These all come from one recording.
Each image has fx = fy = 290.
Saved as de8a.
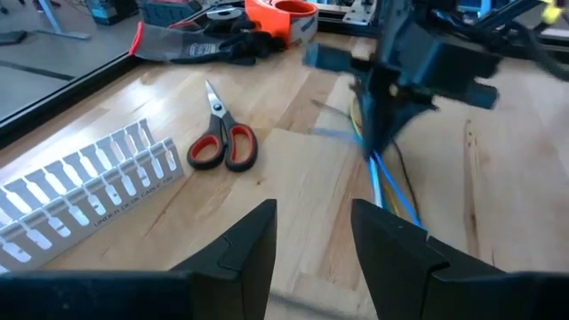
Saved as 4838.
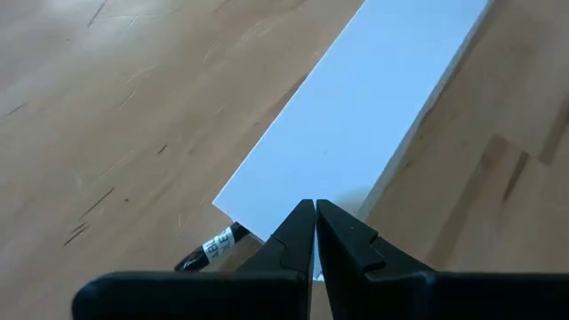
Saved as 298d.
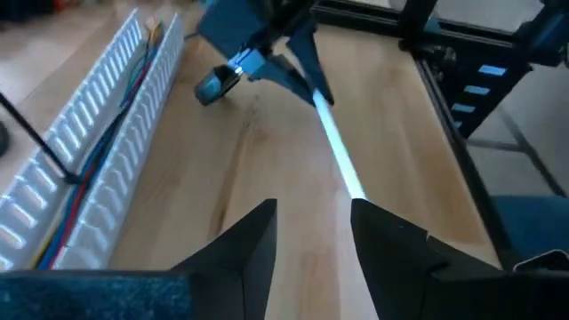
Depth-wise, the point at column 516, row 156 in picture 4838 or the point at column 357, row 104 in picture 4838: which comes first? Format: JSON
{"result": "point at column 357, row 104 in picture 4838"}
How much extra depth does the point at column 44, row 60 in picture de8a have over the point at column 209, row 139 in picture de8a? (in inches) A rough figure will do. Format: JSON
{"result_in": 93}
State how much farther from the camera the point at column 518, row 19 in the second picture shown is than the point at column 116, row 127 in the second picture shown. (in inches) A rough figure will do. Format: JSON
{"result_in": 3}
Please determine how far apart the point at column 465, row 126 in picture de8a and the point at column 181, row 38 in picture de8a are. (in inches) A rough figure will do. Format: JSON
{"result_in": 18}
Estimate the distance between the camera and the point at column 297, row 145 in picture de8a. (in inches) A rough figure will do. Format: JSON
{"result_in": 13}
